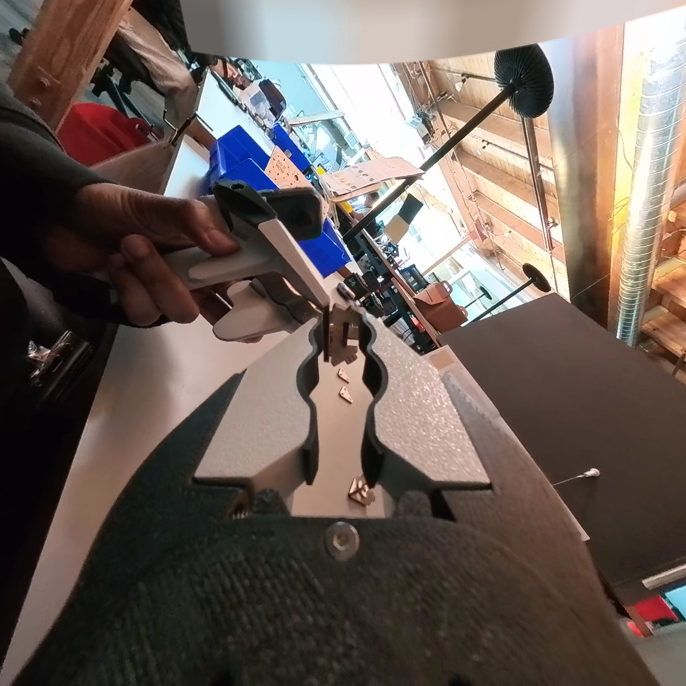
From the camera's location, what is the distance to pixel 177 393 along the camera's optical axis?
0.217 meters

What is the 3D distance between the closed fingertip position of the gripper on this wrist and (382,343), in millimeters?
48

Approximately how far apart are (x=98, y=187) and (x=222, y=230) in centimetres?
8.2

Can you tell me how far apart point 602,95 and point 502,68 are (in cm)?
146.0

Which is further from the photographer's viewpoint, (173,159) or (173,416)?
(173,159)

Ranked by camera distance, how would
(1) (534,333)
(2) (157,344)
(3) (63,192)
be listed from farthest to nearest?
(1) (534,333), (2) (157,344), (3) (63,192)

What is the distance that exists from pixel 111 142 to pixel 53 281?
1.563 m

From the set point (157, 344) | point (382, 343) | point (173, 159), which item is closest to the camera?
point (382, 343)

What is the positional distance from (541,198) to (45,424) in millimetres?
5651

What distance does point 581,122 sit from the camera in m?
2.353

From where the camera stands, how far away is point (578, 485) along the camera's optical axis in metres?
0.413

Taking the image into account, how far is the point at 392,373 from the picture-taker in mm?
94

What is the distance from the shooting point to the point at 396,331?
3558mm

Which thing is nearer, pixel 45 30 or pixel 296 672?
pixel 296 672

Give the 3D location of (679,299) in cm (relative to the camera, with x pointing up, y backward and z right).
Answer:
(51.1, -338.9, 395.6)

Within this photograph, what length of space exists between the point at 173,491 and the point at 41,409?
0.150 meters

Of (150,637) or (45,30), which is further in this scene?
(45,30)

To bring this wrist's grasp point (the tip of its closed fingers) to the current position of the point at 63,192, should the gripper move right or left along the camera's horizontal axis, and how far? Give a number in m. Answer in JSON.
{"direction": "left", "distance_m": 0.164}

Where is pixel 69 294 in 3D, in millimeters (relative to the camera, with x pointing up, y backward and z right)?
(29, -173, -164)

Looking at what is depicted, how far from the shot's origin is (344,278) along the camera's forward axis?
3.343ft

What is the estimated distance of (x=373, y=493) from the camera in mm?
310

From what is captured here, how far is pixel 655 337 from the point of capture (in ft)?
14.088

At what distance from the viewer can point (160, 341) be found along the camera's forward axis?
0.765 feet

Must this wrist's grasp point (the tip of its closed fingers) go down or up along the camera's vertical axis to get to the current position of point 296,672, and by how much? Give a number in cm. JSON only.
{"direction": "down", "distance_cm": 5.7}

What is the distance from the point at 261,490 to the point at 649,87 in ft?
9.937

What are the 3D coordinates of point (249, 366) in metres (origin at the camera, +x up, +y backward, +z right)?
(-0.008, -0.097, -0.031)

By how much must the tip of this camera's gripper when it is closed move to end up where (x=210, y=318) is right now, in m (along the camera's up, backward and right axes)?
(0.004, -0.058, -0.097)
